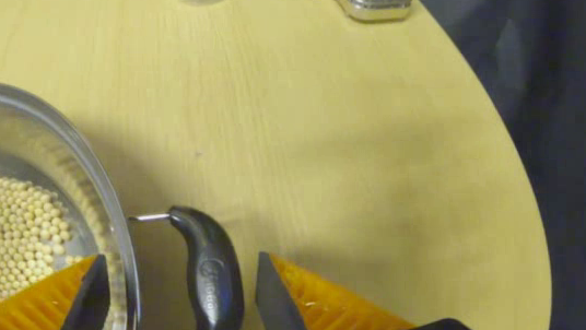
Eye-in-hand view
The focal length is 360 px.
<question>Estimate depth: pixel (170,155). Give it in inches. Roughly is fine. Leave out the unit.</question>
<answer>9</answer>
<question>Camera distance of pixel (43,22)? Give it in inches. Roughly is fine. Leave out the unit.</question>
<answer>11</answer>
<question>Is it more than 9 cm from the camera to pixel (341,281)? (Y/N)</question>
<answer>Y</answer>
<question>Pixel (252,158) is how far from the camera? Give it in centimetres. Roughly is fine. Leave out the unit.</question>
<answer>24</answer>
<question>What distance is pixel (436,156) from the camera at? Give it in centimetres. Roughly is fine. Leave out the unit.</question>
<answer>26</answer>
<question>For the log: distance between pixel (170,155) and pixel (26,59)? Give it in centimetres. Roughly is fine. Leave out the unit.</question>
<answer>19</answer>
